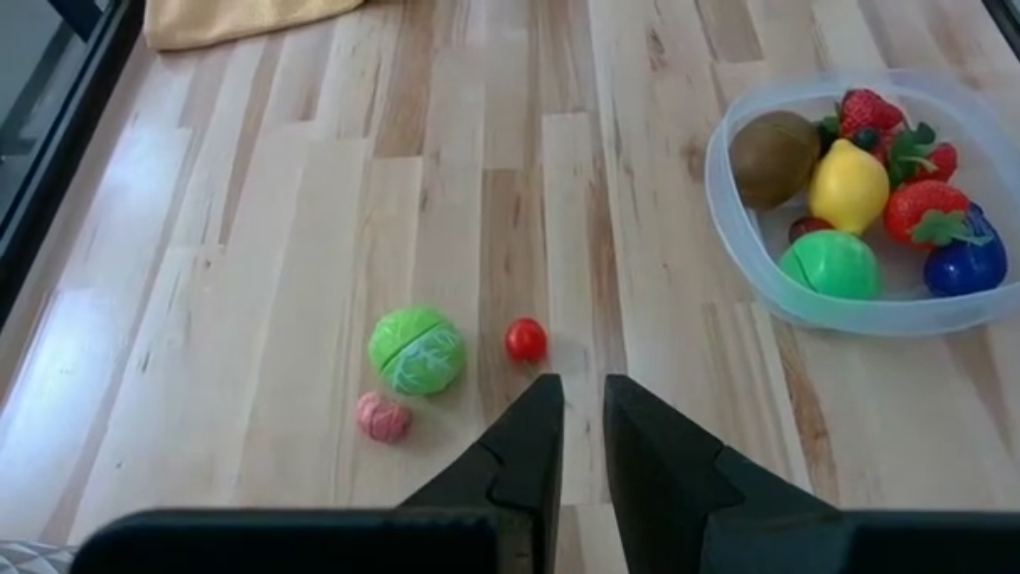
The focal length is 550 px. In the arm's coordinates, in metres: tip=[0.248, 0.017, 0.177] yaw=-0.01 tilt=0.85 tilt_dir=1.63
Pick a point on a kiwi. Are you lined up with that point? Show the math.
Kiwi: pixel (773, 154)
Where the gripper would land, going straight down: (595, 523)
Gap right in the picture ≈ 0.111 m
Gap up in the picture ≈ 0.194 m
Picture right, in the arm's axes = (cos(yaw), sin(yaw)) = (cos(-0.01), sin(-0.01)) = (1.000, -0.010)
Picture up, in the arm's axes = (-sin(yaw), cos(yaw)) = (0.010, 1.000)
Move = gap right * picture right + gap up * picture up = 0.111 * (1.000, -0.010) + 0.194 * (0.010, 1.000) = (0.113, 0.193) m
Target = tip + move = (0.248, 0.017) + (0.113, 0.193) = (0.361, 0.210) m
Length of the move = sqrt(0.113^2 + 0.193^2) = 0.224 m
Lined up (within 0.02 m)? 0.224 >= 0.02, so no
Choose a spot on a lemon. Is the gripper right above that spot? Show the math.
Lemon: pixel (850, 187)
Where the gripper would land, going straight down: (595, 523)
Gap right in the picture ≈ 0.151 m
Gap up in the picture ≈ 0.172 m
Picture right, in the arm's axes = (cos(yaw), sin(yaw)) = (cos(-0.01), sin(-0.01)) = (1.000, -0.010)
Picture up, in the arm's axes = (-sin(yaw), cos(yaw)) = (0.010, 1.000)
Move = gap right * picture right + gap up * picture up = 0.151 * (1.000, -0.010) + 0.172 * (0.010, 1.000) = (0.153, 0.170) m
Target = tip + move = (0.248, 0.017) + (0.153, 0.170) = (0.401, 0.187) m
Length of the move = sqrt(0.153^2 + 0.170^2) = 0.229 m
Lined up (within 0.02 m)? 0.229 >= 0.02, so no
